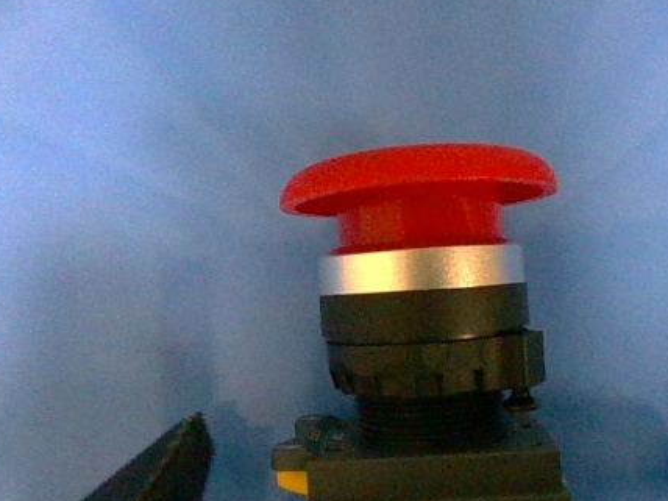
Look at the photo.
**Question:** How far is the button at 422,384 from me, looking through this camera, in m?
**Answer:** 0.075

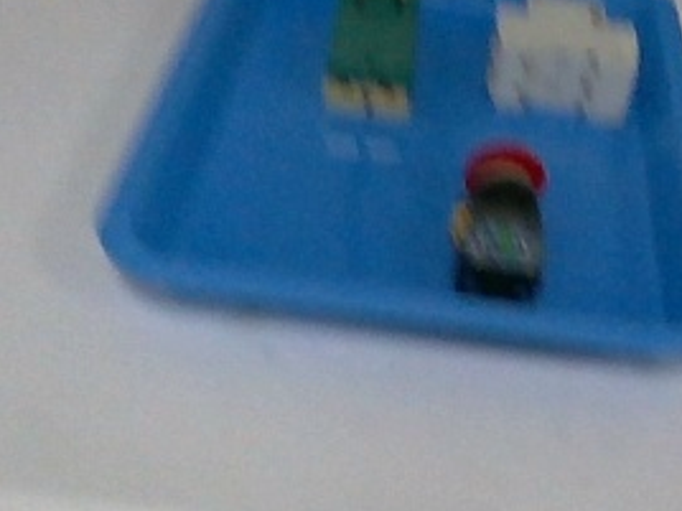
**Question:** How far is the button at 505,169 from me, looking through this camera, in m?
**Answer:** 0.461

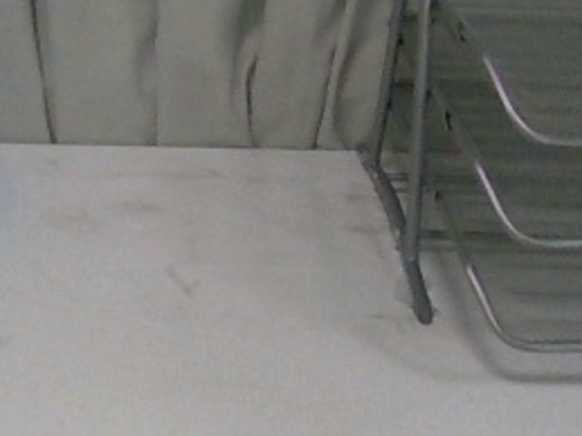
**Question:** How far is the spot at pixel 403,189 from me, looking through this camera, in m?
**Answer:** 0.752

